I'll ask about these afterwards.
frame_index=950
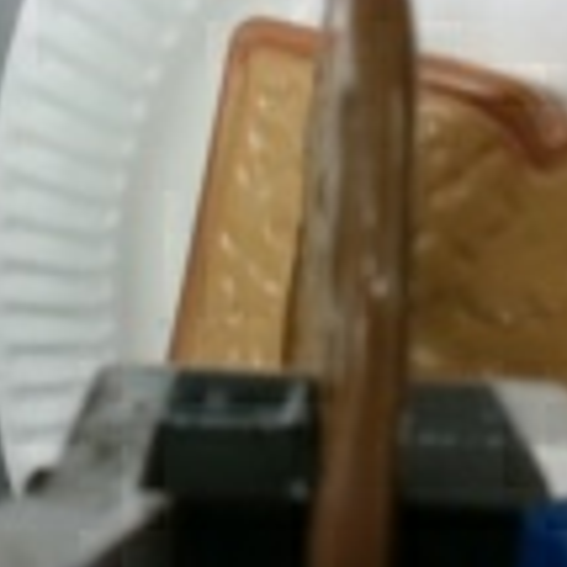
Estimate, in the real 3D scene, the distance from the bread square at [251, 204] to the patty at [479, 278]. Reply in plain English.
Around 4.0 centimetres, point to point.
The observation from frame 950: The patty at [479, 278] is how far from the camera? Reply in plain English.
Close to 11.0 centimetres.
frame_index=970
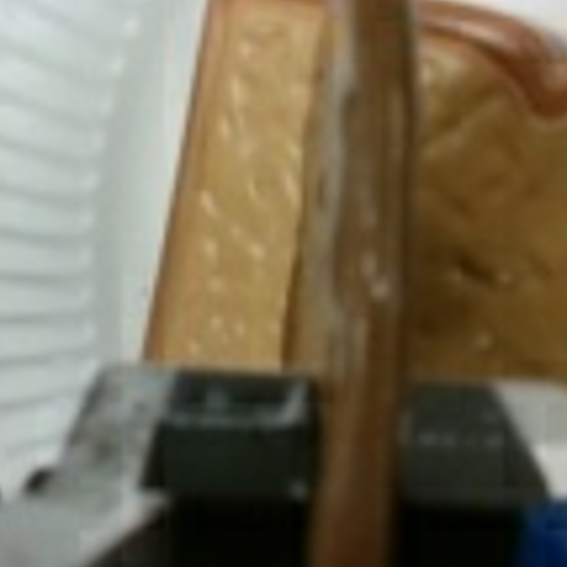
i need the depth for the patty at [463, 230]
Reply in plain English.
Somewhere near 10.4 centimetres.
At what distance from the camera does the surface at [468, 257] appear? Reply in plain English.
Approximately 10.4 centimetres.
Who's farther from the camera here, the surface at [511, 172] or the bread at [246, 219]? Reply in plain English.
Probably the bread at [246, 219].
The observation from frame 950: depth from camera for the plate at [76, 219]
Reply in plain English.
It's about 16.4 centimetres away.
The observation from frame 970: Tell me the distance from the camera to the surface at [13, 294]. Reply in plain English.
16.3 centimetres, roughly.
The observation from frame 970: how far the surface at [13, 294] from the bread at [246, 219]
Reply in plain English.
The distance is about 6.3 centimetres.
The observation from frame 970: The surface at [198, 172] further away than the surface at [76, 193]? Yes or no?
No.
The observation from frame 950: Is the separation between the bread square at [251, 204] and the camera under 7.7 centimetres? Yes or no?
No.
